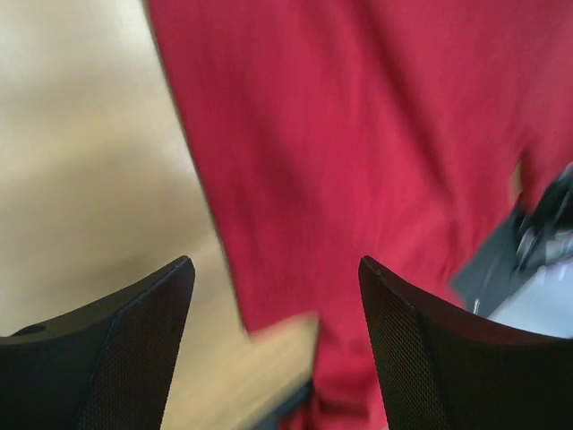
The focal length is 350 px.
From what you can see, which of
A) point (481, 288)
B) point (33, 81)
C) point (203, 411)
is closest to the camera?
point (33, 81)

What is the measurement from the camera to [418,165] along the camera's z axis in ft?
0.83

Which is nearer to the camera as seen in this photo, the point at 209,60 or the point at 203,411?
the point at 209,60

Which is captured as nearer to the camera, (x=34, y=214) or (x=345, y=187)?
(x=34, y=214)

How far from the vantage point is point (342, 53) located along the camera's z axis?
19.2 centimetres

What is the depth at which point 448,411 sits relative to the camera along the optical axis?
0.07 metres

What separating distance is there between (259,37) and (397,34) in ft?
0.31

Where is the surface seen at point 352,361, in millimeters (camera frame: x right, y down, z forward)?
(49, 110, 271)

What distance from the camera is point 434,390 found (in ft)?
0.24

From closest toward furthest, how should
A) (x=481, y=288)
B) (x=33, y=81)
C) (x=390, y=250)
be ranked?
1. (x=33, y=81)
2. (x=390, y=250)
3. (x=481, y=288)

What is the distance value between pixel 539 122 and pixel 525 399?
0.37 metres

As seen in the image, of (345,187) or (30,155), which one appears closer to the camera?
(30,155)

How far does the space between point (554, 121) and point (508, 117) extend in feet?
0.29

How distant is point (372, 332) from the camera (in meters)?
0.13

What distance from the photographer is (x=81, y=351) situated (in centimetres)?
7.0

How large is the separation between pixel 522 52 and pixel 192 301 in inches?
12.56

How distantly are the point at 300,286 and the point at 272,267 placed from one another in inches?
1.08

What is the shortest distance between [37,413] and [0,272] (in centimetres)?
10.5

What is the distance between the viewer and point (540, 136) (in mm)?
343

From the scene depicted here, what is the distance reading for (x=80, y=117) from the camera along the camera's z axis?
0.14 metres

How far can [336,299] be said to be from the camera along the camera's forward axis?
0.809ft

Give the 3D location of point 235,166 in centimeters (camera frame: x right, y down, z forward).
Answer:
(-2.7, -2.7, 17.9)

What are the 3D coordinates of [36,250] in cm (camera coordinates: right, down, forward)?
(-10.4, 1.3, 14.2)
